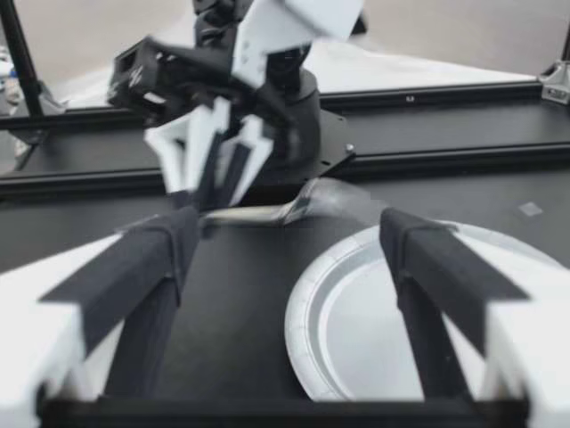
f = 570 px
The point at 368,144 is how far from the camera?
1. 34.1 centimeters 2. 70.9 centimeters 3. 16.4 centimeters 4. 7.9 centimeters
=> 2
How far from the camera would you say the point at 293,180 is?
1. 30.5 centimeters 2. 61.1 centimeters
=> 2
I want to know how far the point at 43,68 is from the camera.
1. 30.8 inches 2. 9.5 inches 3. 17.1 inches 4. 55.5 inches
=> 1
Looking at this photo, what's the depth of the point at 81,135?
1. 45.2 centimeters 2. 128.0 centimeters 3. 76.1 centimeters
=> 3
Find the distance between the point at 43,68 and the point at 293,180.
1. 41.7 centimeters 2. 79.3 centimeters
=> 1
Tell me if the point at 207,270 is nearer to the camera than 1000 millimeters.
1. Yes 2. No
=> 1
